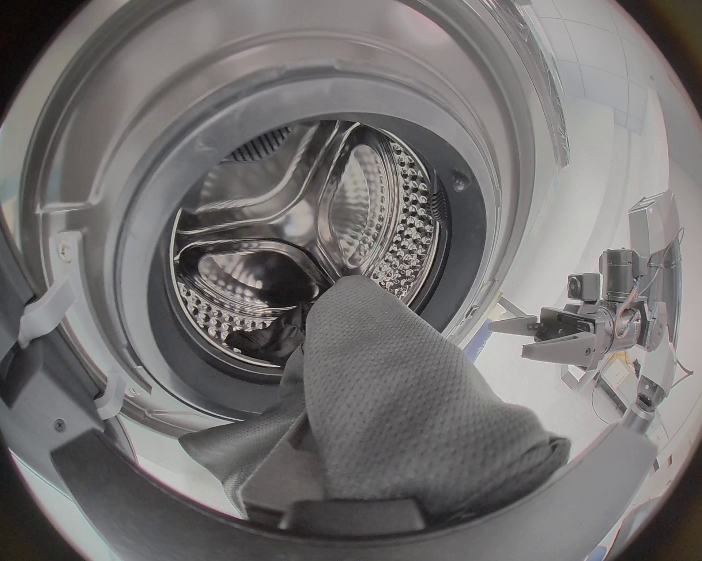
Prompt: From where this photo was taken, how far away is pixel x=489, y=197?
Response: 122 mm

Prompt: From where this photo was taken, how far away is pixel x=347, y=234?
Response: 436 mm

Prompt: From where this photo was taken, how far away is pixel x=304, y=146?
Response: 292 mm

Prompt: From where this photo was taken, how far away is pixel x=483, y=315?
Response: 272 mm

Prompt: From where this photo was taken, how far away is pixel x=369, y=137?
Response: 339 mm

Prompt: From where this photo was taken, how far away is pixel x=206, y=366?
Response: 146 mm

